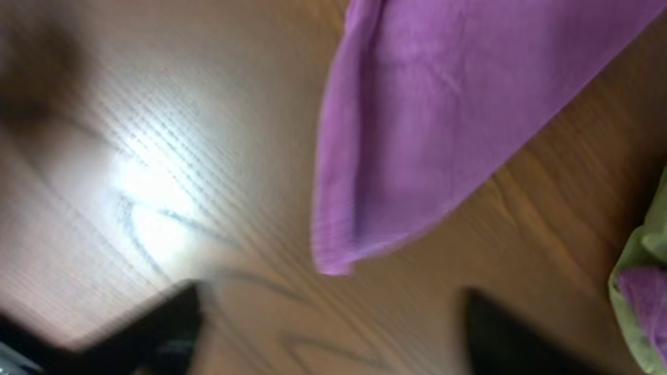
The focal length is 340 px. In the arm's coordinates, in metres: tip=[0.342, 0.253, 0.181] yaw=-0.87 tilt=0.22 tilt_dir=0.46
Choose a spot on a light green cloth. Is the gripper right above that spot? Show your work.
Light green cloth: at (644, 251)
Spot straight below the gripper: (318, 179)
Offset right in the picture ≈ 0.284 m
Offset up in the picture ≈ -0.062 m
Picture right, in the arm's axes = (cos(yaw), sin(yaw)) = (cos(-0.87), sin(-0.87)) = (0.645, -0.764)
Picture up, in the arm's axes = (-sin(yaw), cos(yaw)) = (0.764, 0.645)
Move = offset right · picture right + offset up · picture up = 0.284 · (0.645, -0.764) + (-0.062) · (0.764, 0.645) = (0.136, -0.257) m
Target = tip + move = (0.342, 0.253) + (0.136, -0.257) = (0.478, -0.004) m
Length of the move = √(0.136² + (-0.257)²) = 0.291 m
Lined up (within 0.02 m)? 0.291 ≥ 0.02, so no
